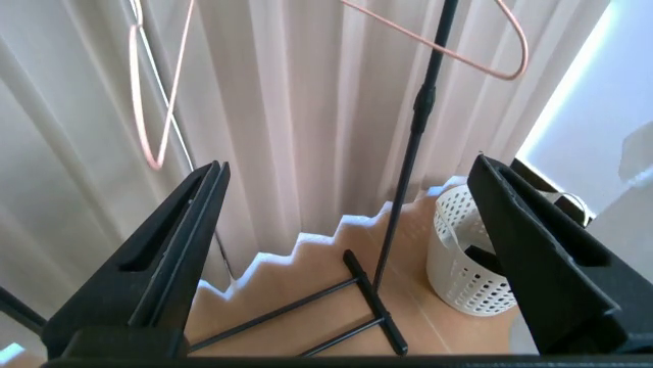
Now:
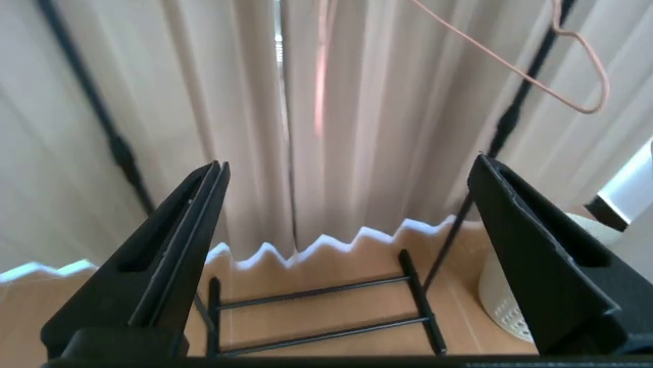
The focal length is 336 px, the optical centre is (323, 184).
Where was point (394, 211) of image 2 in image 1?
[328, 211]
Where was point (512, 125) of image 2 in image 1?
[430, 105]
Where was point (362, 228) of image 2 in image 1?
[300, 235]
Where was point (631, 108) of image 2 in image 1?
[531, 71]
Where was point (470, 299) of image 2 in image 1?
[421, 287]
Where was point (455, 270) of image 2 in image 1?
[399, 259]
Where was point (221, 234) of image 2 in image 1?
hidden
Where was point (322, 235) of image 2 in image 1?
[259, 253]
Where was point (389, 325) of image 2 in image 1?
[345, 336]
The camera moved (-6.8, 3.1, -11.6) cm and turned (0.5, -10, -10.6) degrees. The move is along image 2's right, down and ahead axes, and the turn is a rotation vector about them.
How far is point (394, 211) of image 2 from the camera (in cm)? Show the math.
Match in image 1: (328, 211)
Lens distortion: small
Corrected for the turn = (328, 211) rotated by (-0.5, 10, 10.6) degrees = (382, 220)
Shift in x = 382 - 394 = -12 px
Pixels from centre = 382 - 323 = 59 px
Depth = (focal length · move right - pixels from centre · move ahead) / shift = (336 · (-6.8) - 59 · (-11.6)) / (-12) = (-2284.8 - (-684.4)) / (-12) = -1600.4 / (-12) = 133.4 cm
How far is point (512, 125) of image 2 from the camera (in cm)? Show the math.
Match in image 1: (430, 105)
Lens distortion: small
Corrected for the turn = (430, 105) rotated by (-0.5, 10, 10.6) degrees = (512, 130)
Shift in y = 130 - 125 = 5 px, too small to triangulate
Estimated depth ≈ 68.9 cm
